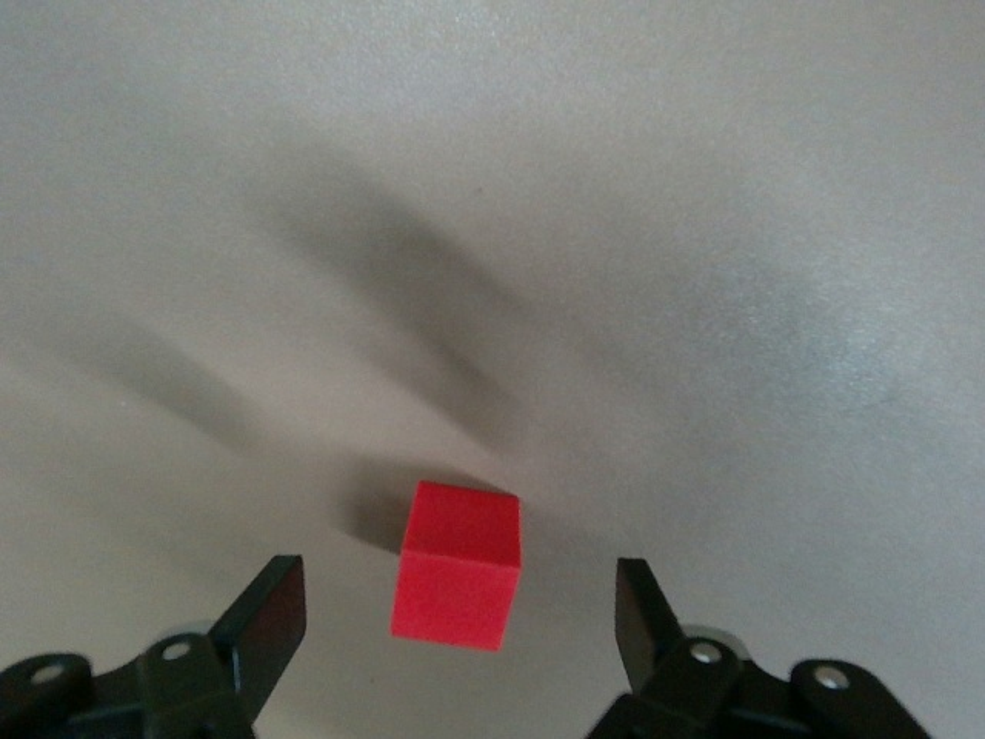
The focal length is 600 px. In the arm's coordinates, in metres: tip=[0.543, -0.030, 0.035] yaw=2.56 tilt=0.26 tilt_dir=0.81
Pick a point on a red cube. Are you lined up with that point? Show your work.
Red cube: at (459, 555)
Spot straight below the gripper: (460, 597)
Error right in the image: about 0.000 m
Error up in the image: about 0.013 m
Image right, in the arm's axes = (cos(yaw), sin(yaw)) = (cos(2.56), sin(2.56)) = (-0.836, 0.549)
Image up, in the arm's axes = (-sin(yaw), cos(yaw)) = (-0.549, -0.836)
Move = error right * image right + error up * image up = 0.000 * (-0.836, 0.549) + 0.013 * (-0.549, -0.836) = (-0.007, -0.011) m
New position = tip + move = (0.543, -0.030) + (-0.007, -0.011) = (0.536, -0.041) m
Distance to move = sqrt((-0.007)^2 + (-0.011)^2) = 0.013 m
Lined up (within 0.02 m)? 0.013 < 0.02, so yes
